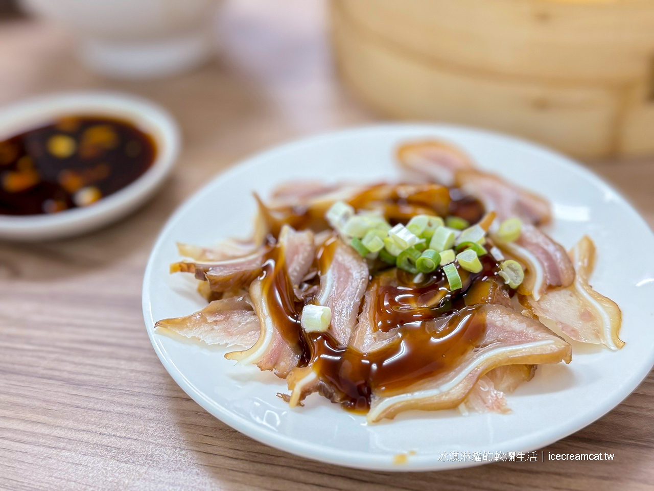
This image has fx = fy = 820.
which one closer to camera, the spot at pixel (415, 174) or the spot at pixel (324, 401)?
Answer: the spot at pixel (324, 401)
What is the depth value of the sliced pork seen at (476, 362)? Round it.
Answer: ~11 inches
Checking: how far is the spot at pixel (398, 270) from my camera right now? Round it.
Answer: ~12 inches
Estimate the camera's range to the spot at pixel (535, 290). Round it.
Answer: ~12 inches
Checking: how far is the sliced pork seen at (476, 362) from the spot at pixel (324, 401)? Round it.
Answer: ~2 inches
